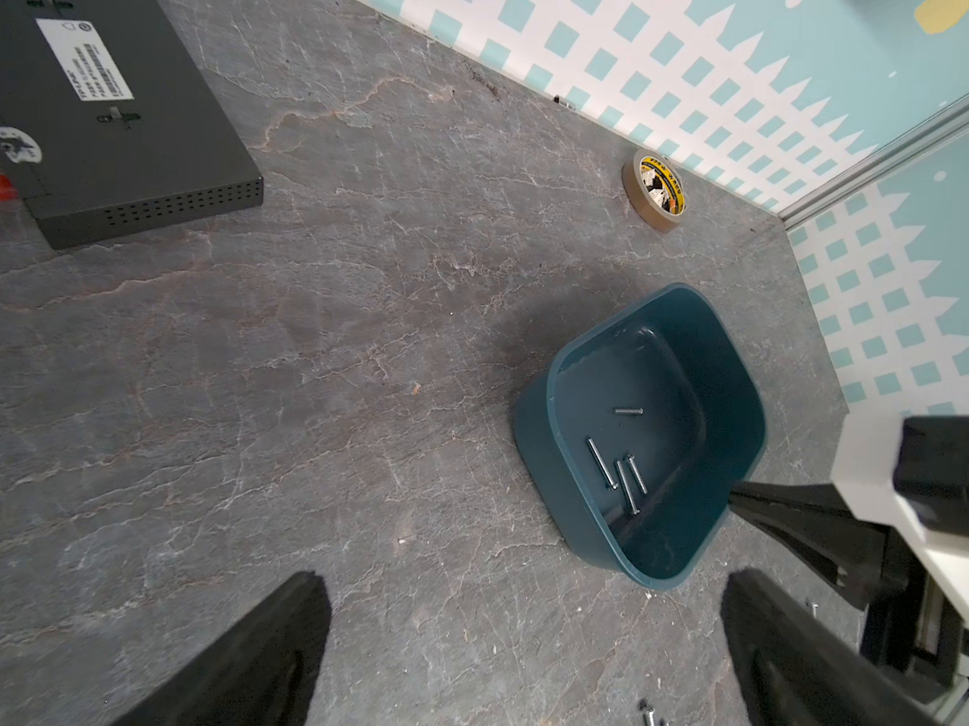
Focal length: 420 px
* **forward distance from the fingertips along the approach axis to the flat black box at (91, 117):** 17 cm
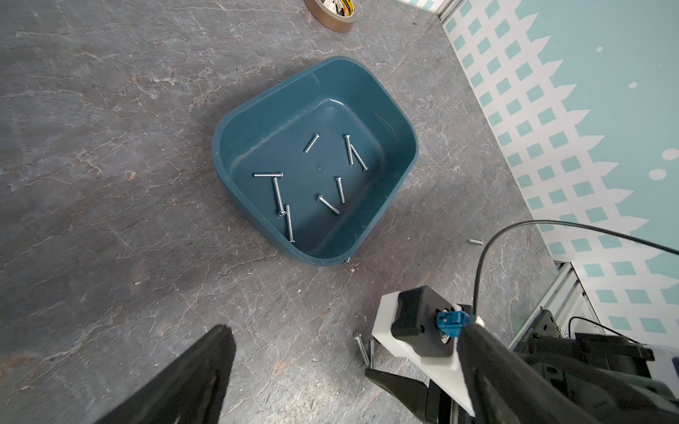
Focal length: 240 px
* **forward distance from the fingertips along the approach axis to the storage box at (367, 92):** 31 cm
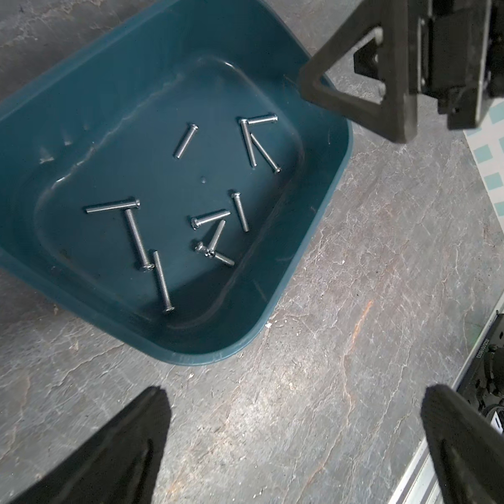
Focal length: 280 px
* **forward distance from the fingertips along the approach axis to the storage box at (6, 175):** 8 cm
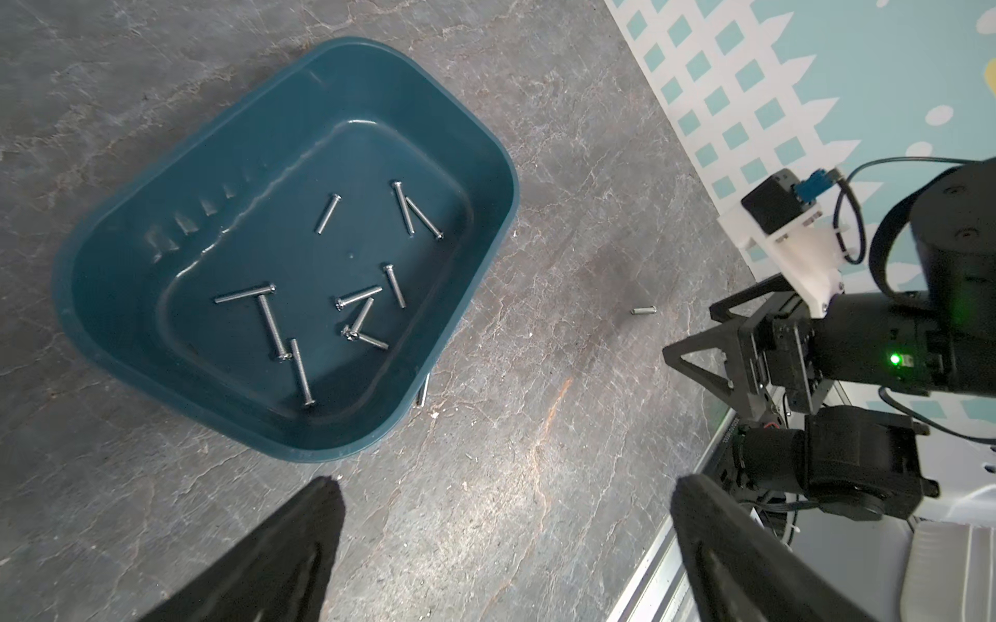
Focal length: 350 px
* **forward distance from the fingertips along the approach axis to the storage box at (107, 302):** 8 cm
